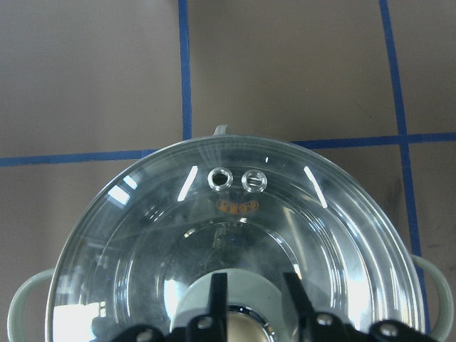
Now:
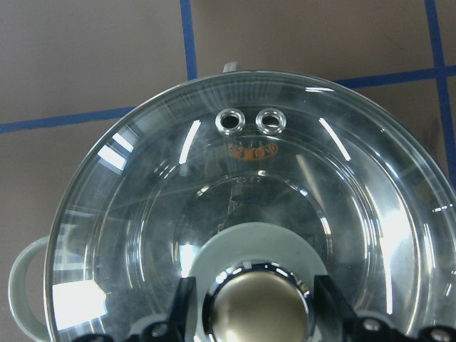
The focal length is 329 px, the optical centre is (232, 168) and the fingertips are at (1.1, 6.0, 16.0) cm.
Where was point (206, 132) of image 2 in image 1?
[200, 185]
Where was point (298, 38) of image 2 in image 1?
[282, 102]
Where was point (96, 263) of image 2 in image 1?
[91, 289]
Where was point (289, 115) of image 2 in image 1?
[270, 177]
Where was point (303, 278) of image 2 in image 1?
[271, 321]
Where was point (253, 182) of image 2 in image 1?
[236, 227]
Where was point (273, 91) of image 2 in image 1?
[258, 155]
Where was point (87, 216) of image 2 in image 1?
[90, 246]
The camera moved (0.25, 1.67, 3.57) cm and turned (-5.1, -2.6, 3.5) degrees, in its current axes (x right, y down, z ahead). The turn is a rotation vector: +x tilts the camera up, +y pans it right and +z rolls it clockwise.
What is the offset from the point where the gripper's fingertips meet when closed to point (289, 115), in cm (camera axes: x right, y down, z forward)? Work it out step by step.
Match in image 1: (270, 177)
Lens distortion: small
Without the rotation = (270, 177) rotated by (5.1, 2.6, -3.5) degrees = (285, 145)
Disparity in y = 145 - 115 = 30 px
Pixels from centre = 145 - 168 = -23 px
Depth = (focal length * move down - pixels from centre * move ahead) / disparity = (329 * 1.67 - (-23) * 3.57) / 30 = (549.43 - (-82.11)) / 30 = 631.54 / 30 = 21.1 cm
Right of the camera = (x - centre x) * depth / focal length = (289 - 232) * 21.1 / 329 = 3.7 cm
Down from the camera = (y - centre y) * depth / focal length = (115 - 168) * 21.1 / 329 = -3.4 cm
From the fingertips = (right, down, depth) - fingertips = (3.7, -3.4, 21.1) - (1.1, 6.0, 16.0) = (2.6, -9.4, 5.1) cm
Between the fingers? no
